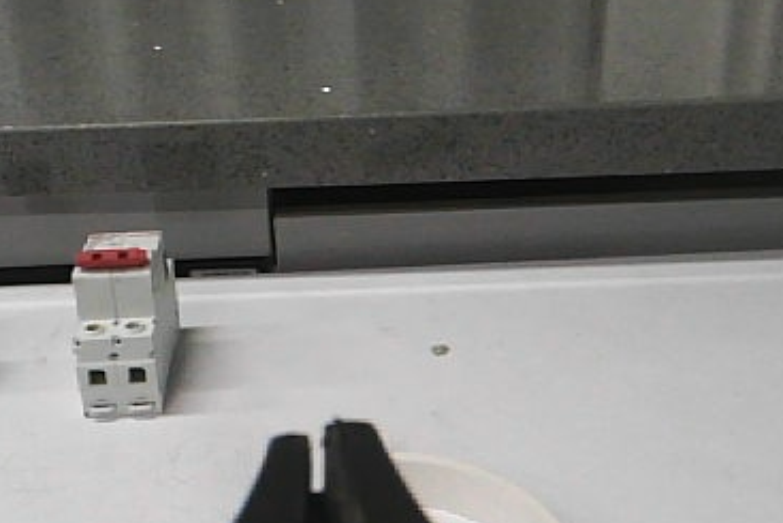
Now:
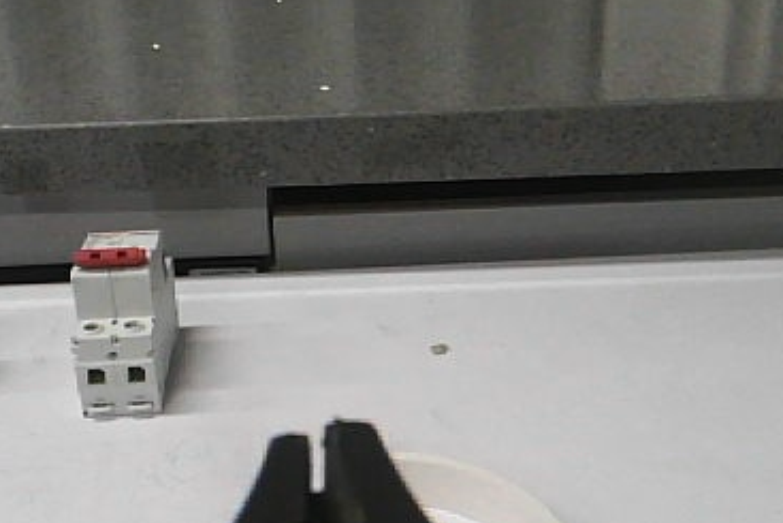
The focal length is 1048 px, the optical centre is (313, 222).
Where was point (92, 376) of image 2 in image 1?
[94, 377]
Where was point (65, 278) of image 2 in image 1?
[66, 279]
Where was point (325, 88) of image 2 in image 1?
[326, 90]
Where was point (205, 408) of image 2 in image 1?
[206, 409]
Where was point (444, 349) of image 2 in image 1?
[445, 349]
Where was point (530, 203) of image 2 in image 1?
[530, 205]
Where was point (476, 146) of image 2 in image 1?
[477, 147]
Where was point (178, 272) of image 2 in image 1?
[179, 273]
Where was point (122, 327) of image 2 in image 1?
[123, 328]
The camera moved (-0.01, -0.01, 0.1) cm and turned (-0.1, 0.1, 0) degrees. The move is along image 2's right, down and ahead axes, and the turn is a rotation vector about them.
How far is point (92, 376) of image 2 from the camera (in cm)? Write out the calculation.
In image 1: (94, 377)
Lens distortion: small
Corrected for the turn = (94, 377) rotated by (0.1, -0.1, 0) degrees = (92, 375)
Disparity in y = 375 − 376 = -1 px, too small to triangulate
Depth by eye ≈ 46.7 cm
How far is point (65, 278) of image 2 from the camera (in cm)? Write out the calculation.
In image 1: (66, 279)
Lens distortion: small
Corrected for the turn = (66, 279) rotated by (0.1, -0.1, 0) degrees = (64, 277)
Disparity in x = 64 − 65 = -1 px, too small to triangulate
Depth by eye ≈ 60.2 cm
